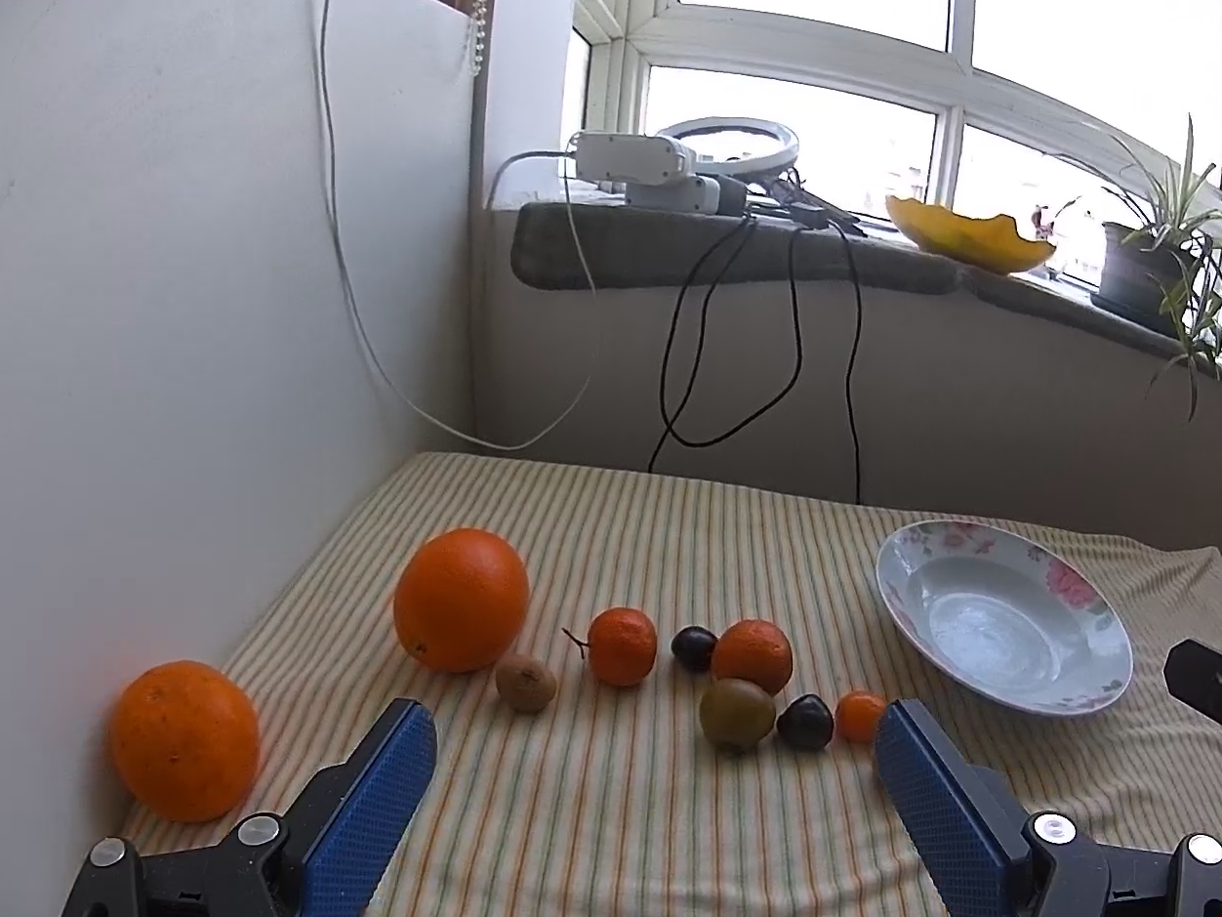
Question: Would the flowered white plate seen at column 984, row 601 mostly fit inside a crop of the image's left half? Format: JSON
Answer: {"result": "no"}

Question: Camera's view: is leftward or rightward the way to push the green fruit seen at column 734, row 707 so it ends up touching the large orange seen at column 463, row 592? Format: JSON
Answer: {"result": "leftward"}

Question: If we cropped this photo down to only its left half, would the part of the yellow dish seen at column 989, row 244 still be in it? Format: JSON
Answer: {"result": "no"}

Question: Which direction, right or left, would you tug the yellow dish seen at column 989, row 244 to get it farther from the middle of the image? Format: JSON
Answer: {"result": "right"}

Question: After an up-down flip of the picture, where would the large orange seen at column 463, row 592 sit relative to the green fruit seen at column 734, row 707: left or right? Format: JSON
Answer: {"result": "left"}

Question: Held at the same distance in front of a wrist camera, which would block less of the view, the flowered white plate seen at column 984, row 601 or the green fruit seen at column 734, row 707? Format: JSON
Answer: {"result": "the green fruit"}

